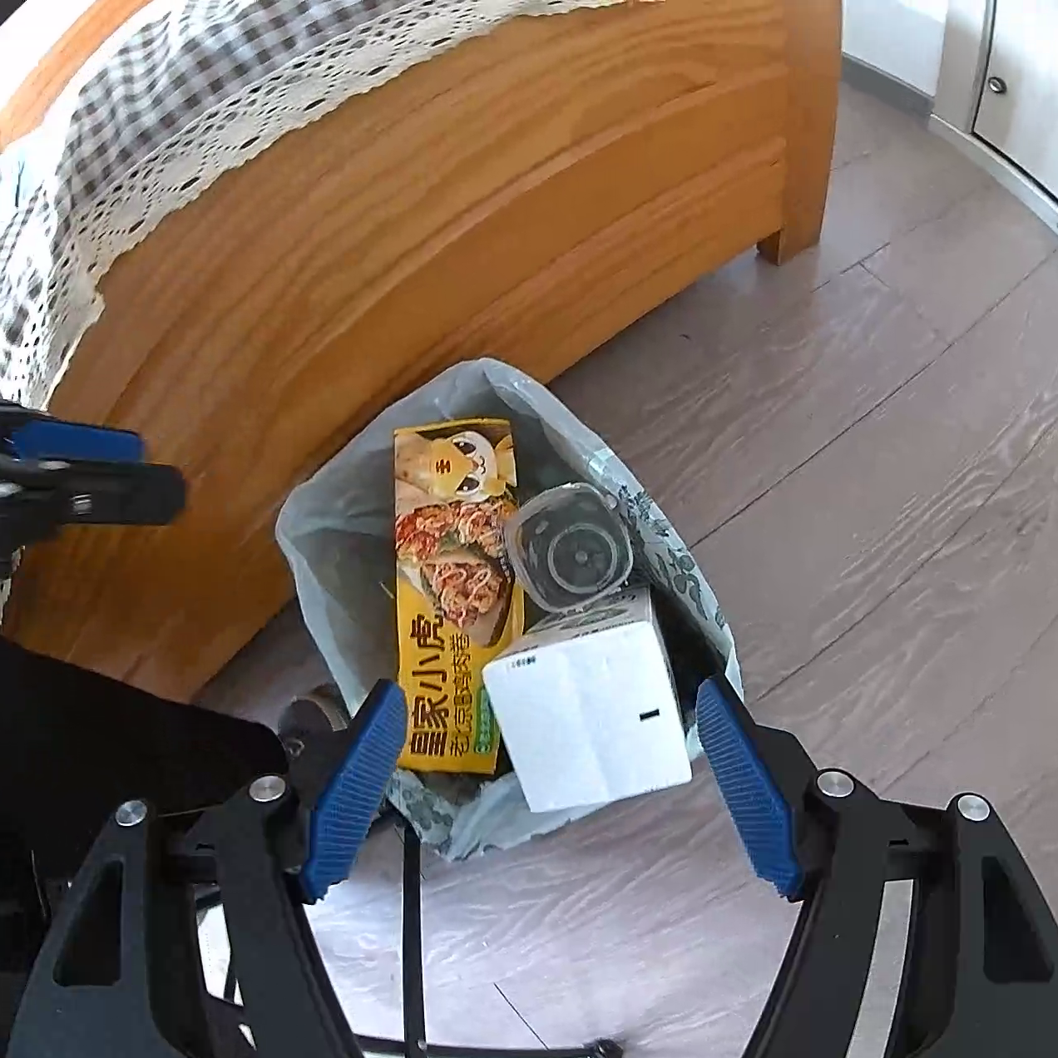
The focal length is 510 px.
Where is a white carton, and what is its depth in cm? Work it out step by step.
Location: (582, 696)
Opposite edges: (500, 729), (672, 681)
Size in the image = √((672 - 500)² + (729 - 681)²) = 179 px
Actual size ≈ 7.0 cm
Distance = focal length × actual size / size in the image = 510 × 7.0 / 179 = 19.9 cm
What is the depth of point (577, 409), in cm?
49.2
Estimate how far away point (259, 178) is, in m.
0.15
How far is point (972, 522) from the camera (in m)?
0.35
